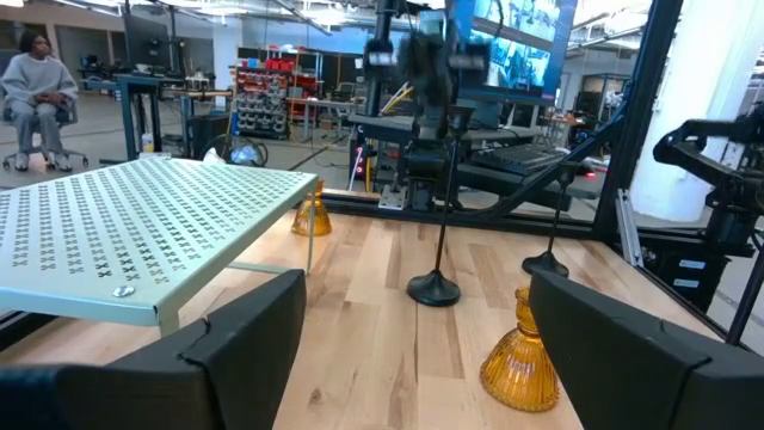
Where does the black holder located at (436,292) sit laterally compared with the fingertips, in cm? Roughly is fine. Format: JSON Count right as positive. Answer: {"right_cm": 4}
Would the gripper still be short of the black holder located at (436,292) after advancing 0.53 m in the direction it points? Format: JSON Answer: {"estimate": false}
